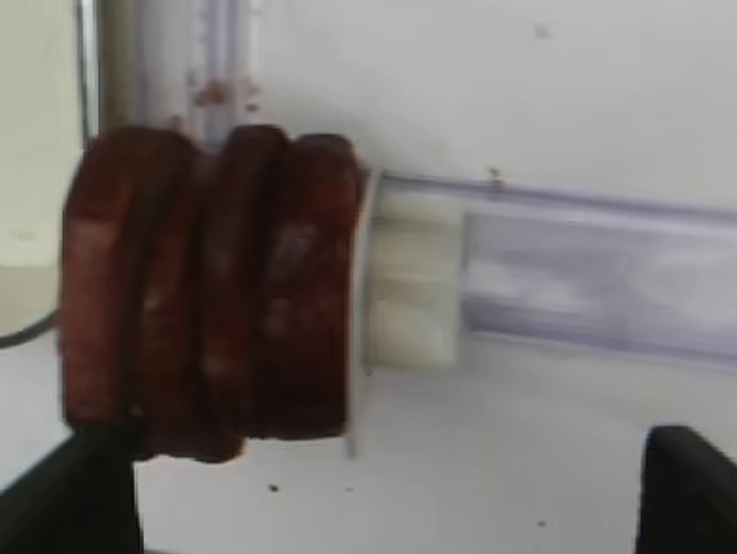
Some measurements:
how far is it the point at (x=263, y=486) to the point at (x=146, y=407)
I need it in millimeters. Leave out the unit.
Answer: 77
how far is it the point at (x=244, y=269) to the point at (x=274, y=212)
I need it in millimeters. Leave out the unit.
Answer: 10
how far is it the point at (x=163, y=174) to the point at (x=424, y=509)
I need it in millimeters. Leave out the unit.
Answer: 109
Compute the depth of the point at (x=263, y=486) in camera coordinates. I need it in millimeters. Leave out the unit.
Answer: 224
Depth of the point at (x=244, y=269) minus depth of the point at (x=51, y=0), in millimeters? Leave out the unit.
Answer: -49
